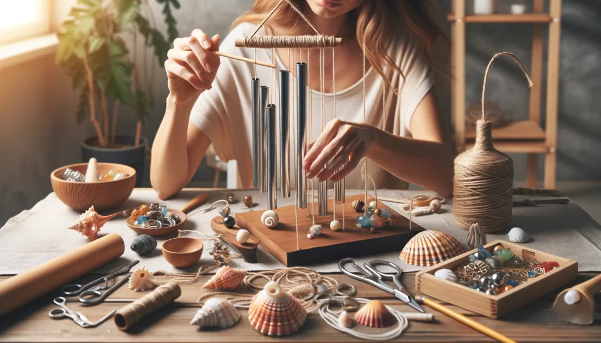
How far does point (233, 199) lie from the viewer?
1769mm

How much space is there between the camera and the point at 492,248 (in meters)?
1.35

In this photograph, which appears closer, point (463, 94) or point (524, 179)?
point (463, 94)

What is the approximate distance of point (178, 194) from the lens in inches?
72.7

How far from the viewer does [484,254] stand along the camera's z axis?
4.22ft

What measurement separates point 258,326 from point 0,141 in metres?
2.05

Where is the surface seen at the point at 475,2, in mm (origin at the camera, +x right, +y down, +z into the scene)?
(964, -930, 3338)

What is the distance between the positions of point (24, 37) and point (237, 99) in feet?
5.39

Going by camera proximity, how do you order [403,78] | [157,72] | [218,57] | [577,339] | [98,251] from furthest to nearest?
1. [157,72]
2. [403,78]
3. [218,57]
4. [98,251]
5. [577,339]

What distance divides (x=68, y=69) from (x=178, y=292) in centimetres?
253

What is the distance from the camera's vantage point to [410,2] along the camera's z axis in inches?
79.4

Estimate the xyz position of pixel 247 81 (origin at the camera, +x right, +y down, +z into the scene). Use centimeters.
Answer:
(-19, -32, 217)

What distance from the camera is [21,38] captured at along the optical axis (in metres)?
3.13

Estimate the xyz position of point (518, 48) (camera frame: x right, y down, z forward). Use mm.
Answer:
(1423, -800, 3957)

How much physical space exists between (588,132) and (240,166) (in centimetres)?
284

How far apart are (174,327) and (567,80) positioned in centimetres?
365

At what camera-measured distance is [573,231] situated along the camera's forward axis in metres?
1.54

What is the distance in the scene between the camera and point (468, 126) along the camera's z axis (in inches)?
134

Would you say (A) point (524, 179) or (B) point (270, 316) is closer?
(B) point (270, 316)

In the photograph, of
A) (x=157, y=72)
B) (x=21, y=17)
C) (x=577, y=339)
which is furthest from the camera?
(x=157, y=72)

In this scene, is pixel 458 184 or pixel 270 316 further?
pixel 458 184

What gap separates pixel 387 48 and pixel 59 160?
2.13 metres

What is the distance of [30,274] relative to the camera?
1.17 meters
